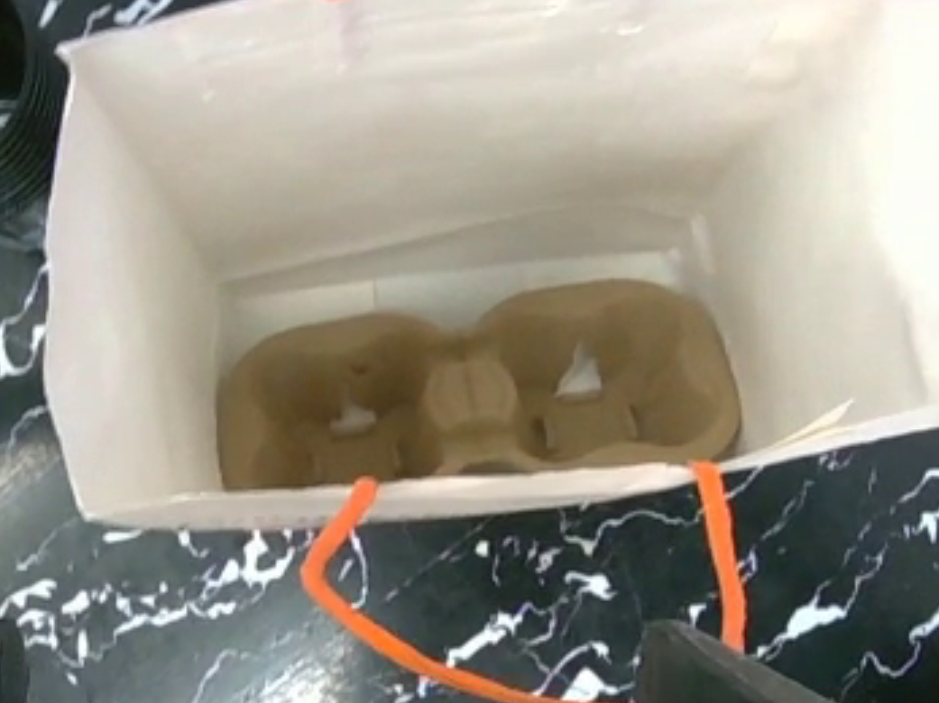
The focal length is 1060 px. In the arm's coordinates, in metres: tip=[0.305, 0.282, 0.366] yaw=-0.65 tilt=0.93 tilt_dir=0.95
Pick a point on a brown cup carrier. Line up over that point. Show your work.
Brown cup carrier: at (604, 374)
Where the gripper would land: (370, 583)
Error right in the image ≈ 0.109 m
Error up in the image ≈ 0.096 m
Image right, in the arm's axes = (cos(yaw), sin(yaw)) = (cos(-0.65), sin(-0.65)) = (0.796, -0.605)
Image up, in the arm's axes = (-sin(yaw), cos(yaw)) = (0.605, 0.796)
Move = error right × image right + error up × image up = 0.109 × (0.796, -0.605) + 0.096 × (0.605, 0.796) = (0.145, 0.010) m
Goal = tip + move = (0.305, 0.282) + (0.145, 0.010) = (0.450, 0.292) m
Length of the move = √(0.145² + 0.010²) = 0.145 m
Already lined up (within 0.02 m)? 0.145 ≥ 0.02, so no
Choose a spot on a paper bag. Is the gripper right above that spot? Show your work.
Paper bag: at (759, 131)
Where the gripper would land: (370, 583)
Error right in the image ≈ 0.135 m
Error up in the image ≈ 0.156 m
Image right, in the arm's axes = (cos(yaw), sin(yaw)) = (cos(-0.65), sin(-0.65)) = (0.796, -0.605)
Image up, in the arm's axes = (-sin(yaw), cos(yaw)) = (0.605, 0.796)
Move = error right × image right + error up × image up = 0.135 × (0.796, -0.605) + 0.156 × (0.605, 0.796) = (0.202, 0.043) m
Goal = tip + move = (0.305, 0.282) + (0.202, 0.043) = (0.507, 0.325) m
Length of the move = √(0.202² + 0.043²) = 0.207 m
Lined up (within 0.02 m)? 0.207 ≥ 0.02, so no
